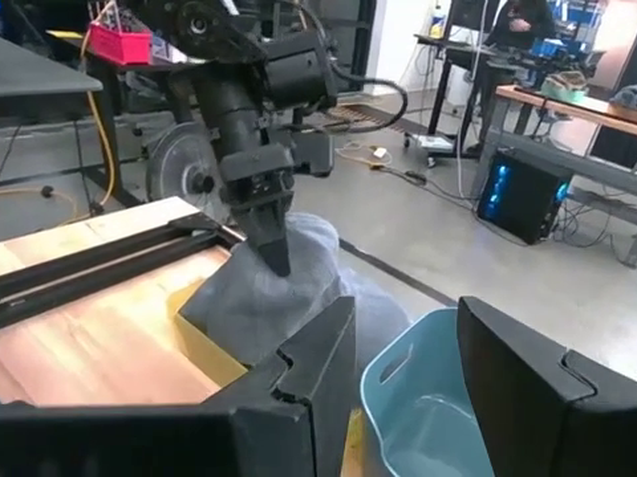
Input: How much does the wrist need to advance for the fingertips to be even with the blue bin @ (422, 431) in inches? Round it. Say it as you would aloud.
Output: Ten inches
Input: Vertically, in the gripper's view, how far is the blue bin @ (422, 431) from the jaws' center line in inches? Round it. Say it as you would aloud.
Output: Twelve inches down
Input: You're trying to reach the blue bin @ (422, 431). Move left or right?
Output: Right
